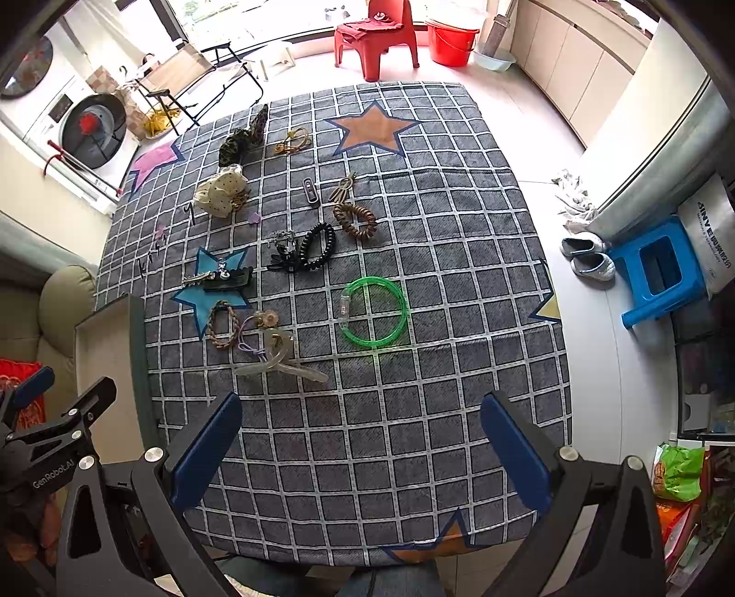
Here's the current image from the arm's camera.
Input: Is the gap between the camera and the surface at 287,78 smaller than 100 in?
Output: yes
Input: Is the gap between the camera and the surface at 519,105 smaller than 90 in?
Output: yes
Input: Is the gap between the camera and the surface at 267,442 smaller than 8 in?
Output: no
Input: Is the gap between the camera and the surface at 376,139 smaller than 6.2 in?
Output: no
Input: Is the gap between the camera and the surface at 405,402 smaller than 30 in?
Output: yes
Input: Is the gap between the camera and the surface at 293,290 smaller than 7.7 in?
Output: no
